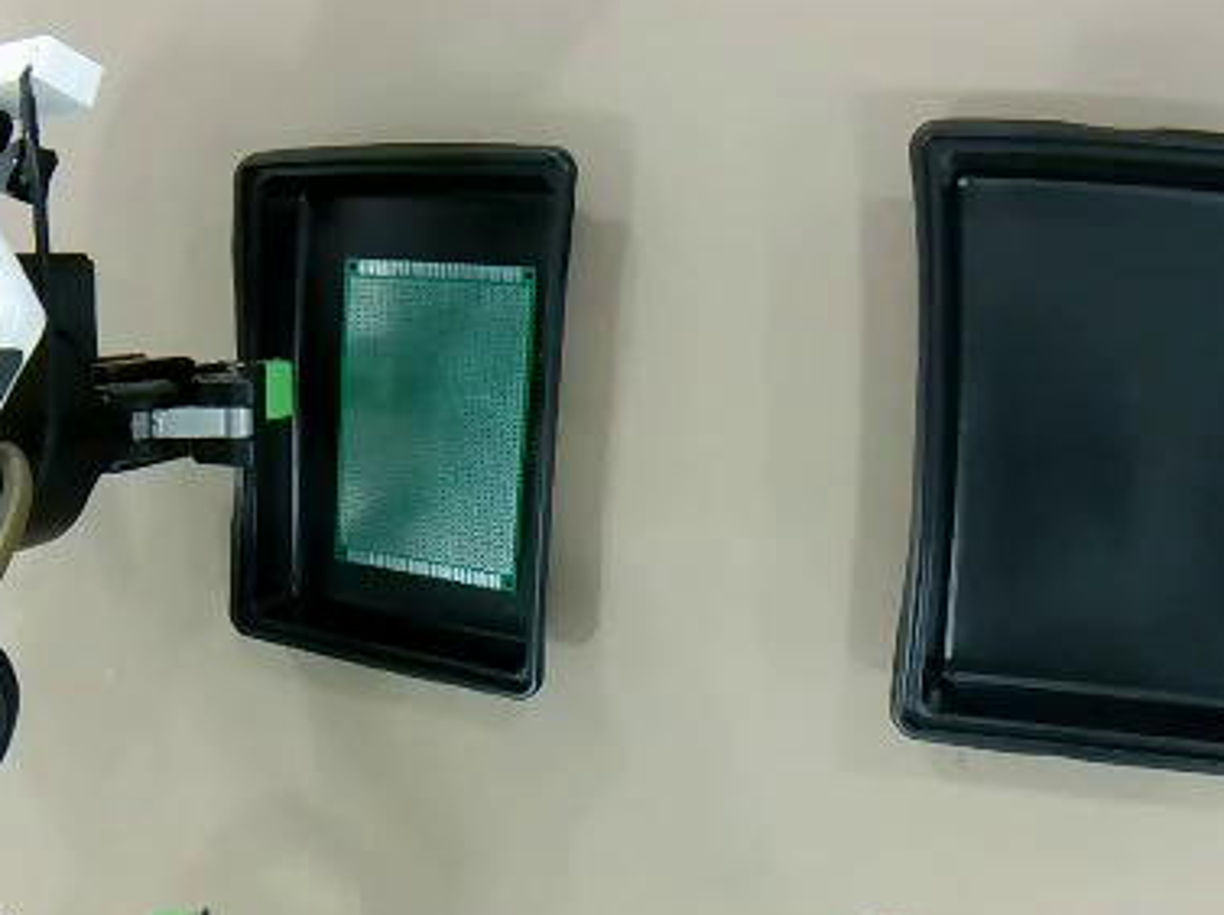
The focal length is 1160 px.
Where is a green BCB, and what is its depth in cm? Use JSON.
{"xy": [436, 416], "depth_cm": 43.1}
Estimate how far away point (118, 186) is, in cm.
46.9
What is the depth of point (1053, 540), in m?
0.35
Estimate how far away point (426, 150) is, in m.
0.38
